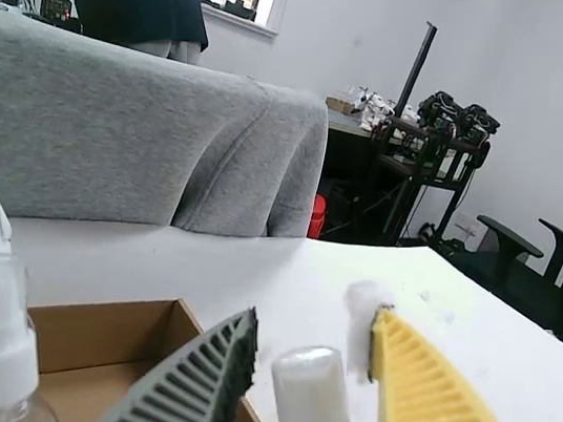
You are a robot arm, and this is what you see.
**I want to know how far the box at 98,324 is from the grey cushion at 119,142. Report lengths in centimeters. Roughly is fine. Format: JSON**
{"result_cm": 21}

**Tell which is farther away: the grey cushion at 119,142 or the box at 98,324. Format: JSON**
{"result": "grey cushion"}

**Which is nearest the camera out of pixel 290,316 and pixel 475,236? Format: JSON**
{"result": "pixel 290,316"}

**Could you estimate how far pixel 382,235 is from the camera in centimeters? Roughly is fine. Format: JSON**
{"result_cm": 216}

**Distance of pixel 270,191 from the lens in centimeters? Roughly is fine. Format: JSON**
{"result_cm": 58}

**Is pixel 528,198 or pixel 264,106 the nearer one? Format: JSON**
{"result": "pixel 264,106"}

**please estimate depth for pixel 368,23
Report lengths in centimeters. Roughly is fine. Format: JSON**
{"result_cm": 254}

